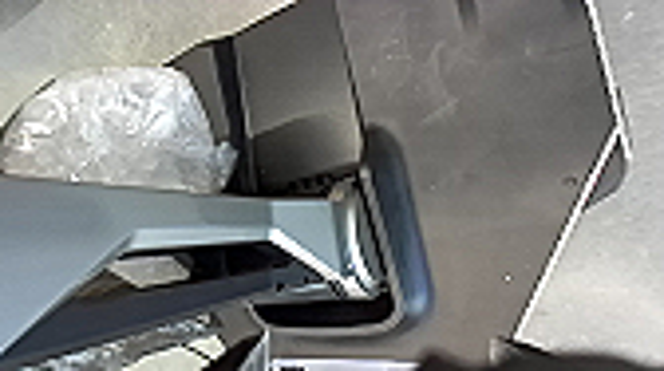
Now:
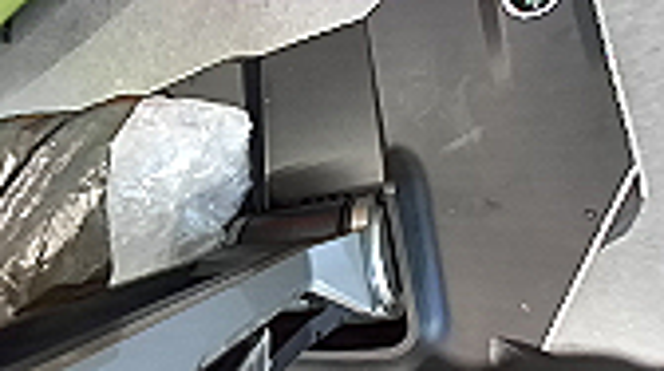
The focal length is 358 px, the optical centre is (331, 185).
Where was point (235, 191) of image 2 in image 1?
[215, 181]
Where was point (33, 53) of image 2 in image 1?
out of view
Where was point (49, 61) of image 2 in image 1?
out of view
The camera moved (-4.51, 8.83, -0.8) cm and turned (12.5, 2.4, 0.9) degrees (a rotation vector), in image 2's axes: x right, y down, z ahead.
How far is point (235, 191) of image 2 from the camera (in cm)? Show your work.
Match in image 1: (215, 181)
Lens distortion: small
Without the rotation = (215, 181) rotated by (-12.5, -2.4, -0.9) degrees = (196, 263)
Parallax in y = 263 − 191 = 72 px
Pixels from centre = 263 − 185 = 78 px
Depth = (focal length × move down − pixels from centre × move ahead) / parallax = (358 × 8.83 − 78 × (-0.8)) / 72 = (3161.14 − (-62.4)) / 72 = 3223.54 / 72 = 44.8 cm
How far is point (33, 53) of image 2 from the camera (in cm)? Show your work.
Match in image 1: out of view, so can't triangulate
Depth by eye ≈ 109.8 cm
